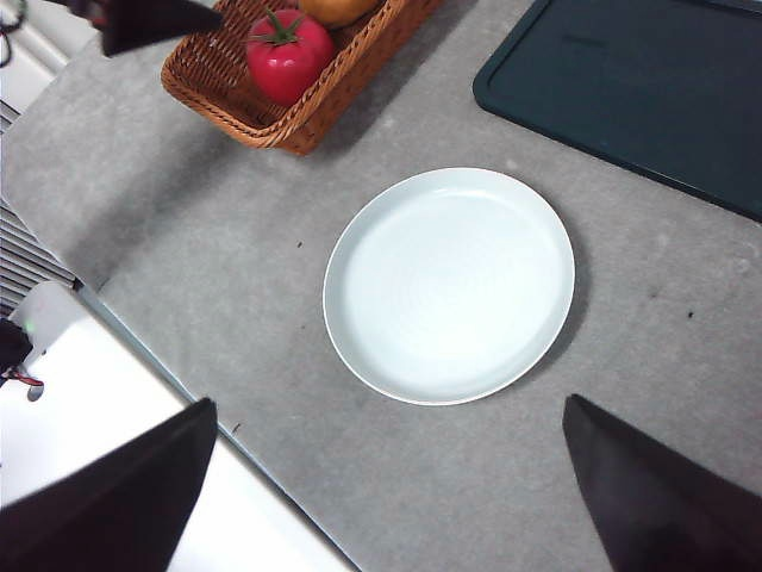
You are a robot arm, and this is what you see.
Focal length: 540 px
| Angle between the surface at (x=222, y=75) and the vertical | 26 degrees |
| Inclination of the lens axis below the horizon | 60 degrees |
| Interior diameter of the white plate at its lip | 17 centimeters |
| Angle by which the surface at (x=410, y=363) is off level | 3 degrees |
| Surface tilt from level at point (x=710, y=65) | 0 degrees |
